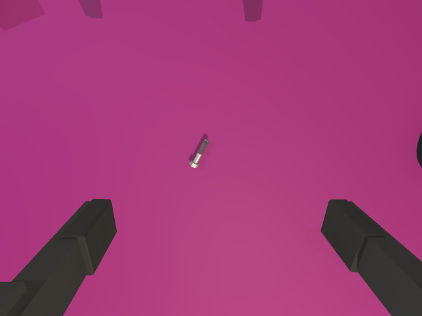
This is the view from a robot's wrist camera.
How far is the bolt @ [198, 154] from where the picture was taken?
210 mm
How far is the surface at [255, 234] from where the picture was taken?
257 mm
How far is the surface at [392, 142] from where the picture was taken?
222 mm
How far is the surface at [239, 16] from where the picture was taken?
174 mm
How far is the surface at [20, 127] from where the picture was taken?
198 mm
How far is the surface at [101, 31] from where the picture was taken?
173 mm
